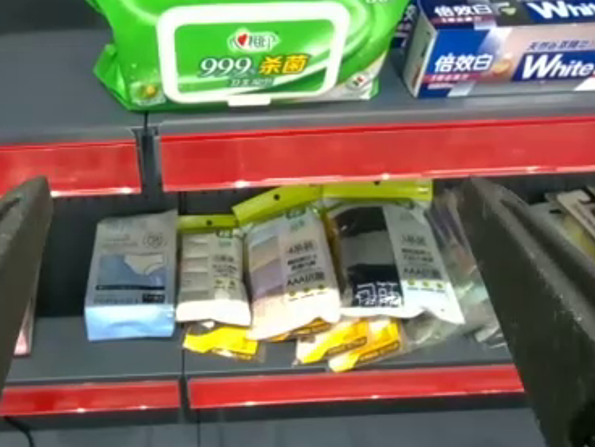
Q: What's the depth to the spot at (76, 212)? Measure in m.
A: Somewhere near 0.74 m.
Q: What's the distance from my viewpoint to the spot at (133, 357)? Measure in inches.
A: Somewhere near 26 in.
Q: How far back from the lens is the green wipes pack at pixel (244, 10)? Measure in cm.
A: Looks like 30 cm.
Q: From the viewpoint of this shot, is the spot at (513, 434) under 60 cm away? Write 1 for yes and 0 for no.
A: 0
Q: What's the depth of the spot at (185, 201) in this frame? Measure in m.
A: That's 0.77 m.
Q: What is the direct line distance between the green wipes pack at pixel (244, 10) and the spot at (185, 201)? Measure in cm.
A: Looks like 50 cm.
